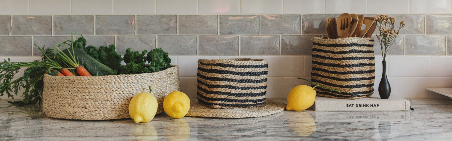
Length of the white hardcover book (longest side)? 10.6 inches, roughly.
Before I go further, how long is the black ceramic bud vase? Around 4.2 inches, longest side.
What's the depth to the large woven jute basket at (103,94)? Maybe 30.4 inches.
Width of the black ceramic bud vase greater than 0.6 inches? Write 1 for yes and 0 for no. 1
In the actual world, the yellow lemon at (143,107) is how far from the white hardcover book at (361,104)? Just about 23.2 inches.
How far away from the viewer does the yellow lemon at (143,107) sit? Somewhere near 29.4 inches.
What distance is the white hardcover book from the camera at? Depth: 35.0 inches.
